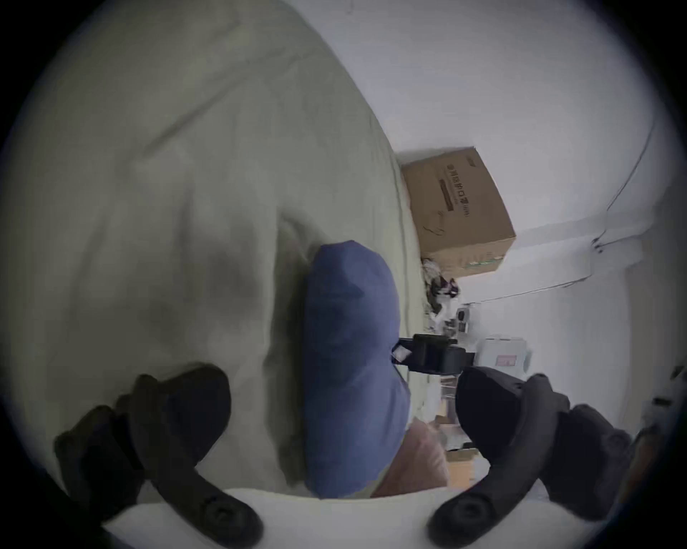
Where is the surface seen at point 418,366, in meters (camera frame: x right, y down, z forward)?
(0.096, 0.117, 0.234)

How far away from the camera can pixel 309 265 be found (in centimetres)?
15.3

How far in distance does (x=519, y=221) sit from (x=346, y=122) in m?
2.19

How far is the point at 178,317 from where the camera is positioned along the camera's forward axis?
0.07 metres

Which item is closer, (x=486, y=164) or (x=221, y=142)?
(x=221, y=142)

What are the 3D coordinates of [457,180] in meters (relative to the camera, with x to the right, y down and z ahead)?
(0.603, -0.505, 0.897)

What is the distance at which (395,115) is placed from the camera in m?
0.76

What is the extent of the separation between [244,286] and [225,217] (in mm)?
39

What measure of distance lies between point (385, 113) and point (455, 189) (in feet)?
1.70

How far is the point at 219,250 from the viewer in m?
0.09

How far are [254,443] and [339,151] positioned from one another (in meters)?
0.32

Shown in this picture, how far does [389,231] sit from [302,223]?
28.8 centimetres

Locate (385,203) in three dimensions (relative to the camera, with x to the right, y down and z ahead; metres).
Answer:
(0.093, -0.161, 0.427)

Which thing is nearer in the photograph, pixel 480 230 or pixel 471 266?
pixel 480 230

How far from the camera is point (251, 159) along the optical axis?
0.369ft

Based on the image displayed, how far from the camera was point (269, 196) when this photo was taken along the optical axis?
0.12 metres

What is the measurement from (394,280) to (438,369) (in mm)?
195

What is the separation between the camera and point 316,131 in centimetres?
20.0

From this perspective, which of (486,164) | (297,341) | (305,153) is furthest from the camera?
(486,164)

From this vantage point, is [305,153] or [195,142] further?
[305,153]

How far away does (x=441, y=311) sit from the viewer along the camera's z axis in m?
0.87

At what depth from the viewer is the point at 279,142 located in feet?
0.46

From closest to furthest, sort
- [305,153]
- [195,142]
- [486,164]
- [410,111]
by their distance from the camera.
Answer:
[195,142] → [305,153] → [410,111] → [486,164]
